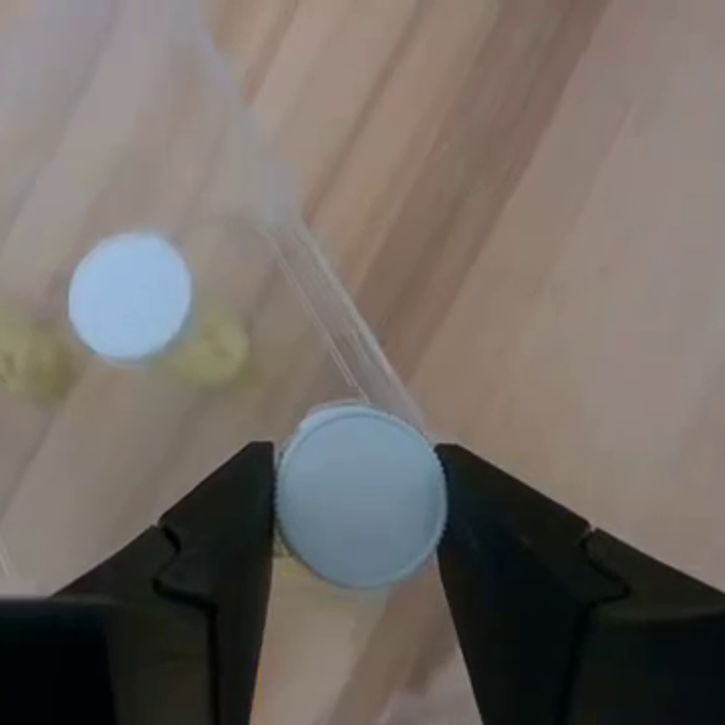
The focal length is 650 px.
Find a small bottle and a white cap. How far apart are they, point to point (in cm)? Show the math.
Small bottle: pixel (143, 321), depth: about 12.5 cm
White cap: pixel (359, 470), depth: about 9.0 cm
Difference across the image: about 4.5 cm
Depth difference = 12.5 - 9.0 = 3.5 cm
Total distance = sqrt(difference across the image^2 + depth difference^2) = sqrt(4.5^2 + 3.5^2) = 5.7 cm
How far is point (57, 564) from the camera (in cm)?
18.5
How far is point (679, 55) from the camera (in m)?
0.175
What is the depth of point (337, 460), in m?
0.091
